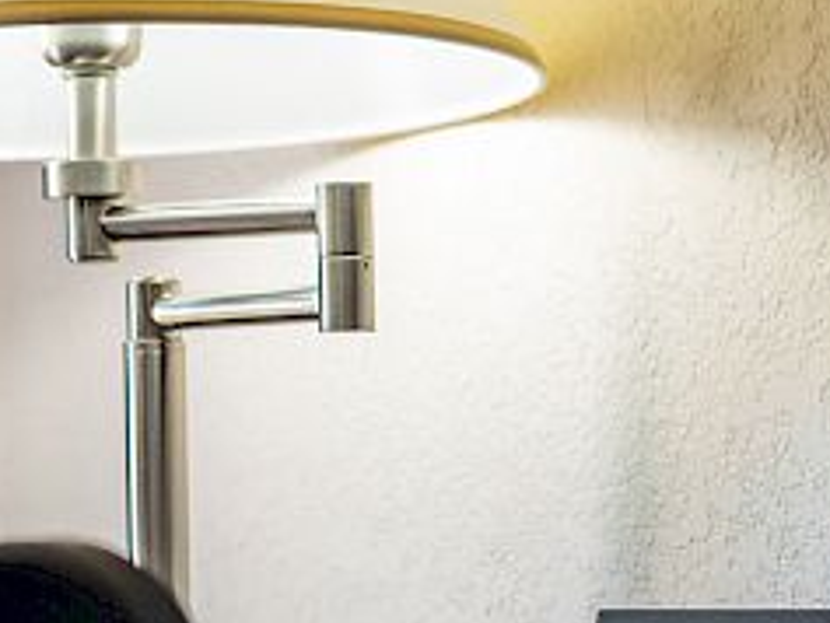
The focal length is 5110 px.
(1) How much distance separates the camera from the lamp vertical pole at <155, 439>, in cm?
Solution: The camera is 211.1 centimetres from the lamp vertical pole at <155, 439>.
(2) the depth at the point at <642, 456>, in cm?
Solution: The camera is 207.2 centimetres from the point at <642, 456>.
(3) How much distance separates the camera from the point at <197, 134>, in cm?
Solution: Maybe 221.2 centimetres.
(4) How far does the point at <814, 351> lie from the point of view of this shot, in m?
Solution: Estimated at 1.988 metres.
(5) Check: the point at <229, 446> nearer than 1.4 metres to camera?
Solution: No.
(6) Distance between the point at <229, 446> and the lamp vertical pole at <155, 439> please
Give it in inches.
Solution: I get 7.7 inches.
